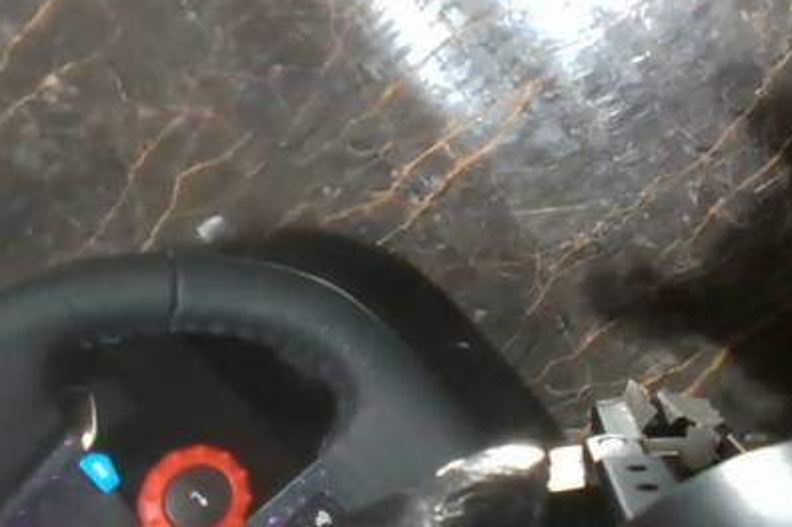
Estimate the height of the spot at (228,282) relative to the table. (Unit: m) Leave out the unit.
0.110
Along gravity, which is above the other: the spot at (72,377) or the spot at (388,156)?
spot at (72,377)
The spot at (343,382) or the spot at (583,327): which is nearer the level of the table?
spot at (583,327)
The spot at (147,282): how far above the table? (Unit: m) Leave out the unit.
0.126
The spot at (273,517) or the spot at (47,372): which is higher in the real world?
spot at (47,372)
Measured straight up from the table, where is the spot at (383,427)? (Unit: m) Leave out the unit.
0.099
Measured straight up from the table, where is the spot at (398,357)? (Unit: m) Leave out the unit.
0.087
